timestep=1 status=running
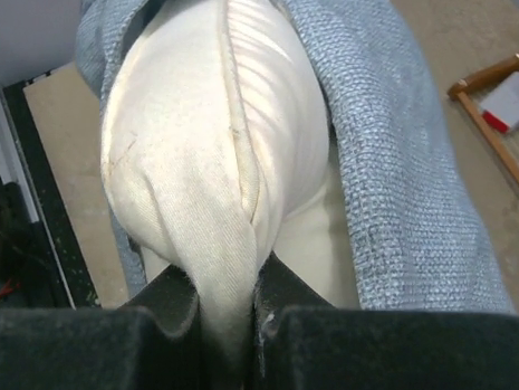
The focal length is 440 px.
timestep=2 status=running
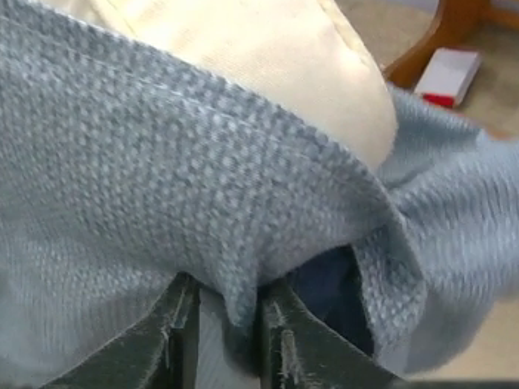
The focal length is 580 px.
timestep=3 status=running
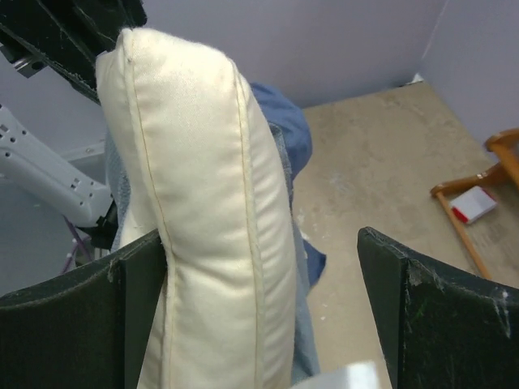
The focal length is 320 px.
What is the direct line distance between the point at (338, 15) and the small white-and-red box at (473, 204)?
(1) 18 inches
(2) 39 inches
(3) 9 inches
1
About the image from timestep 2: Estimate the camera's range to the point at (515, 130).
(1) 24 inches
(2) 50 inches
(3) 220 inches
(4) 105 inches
1
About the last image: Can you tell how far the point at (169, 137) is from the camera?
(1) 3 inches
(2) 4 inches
2
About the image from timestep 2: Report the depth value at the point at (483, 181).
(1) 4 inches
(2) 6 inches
2
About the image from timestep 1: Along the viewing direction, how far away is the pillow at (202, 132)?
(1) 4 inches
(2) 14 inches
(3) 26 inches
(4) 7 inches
1
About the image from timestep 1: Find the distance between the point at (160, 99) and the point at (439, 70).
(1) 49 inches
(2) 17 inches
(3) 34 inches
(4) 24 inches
4
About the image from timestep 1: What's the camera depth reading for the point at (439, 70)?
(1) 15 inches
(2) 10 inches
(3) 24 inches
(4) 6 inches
3
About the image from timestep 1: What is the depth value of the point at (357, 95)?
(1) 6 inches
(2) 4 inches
1
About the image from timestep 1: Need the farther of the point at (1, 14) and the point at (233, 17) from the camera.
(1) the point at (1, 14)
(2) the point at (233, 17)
1
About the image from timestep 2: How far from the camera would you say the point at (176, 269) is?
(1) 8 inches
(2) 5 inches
2
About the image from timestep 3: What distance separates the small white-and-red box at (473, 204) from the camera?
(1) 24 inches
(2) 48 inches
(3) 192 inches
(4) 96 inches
1
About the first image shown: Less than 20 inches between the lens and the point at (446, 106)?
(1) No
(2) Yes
1
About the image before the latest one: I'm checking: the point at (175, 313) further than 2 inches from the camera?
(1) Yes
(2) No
1
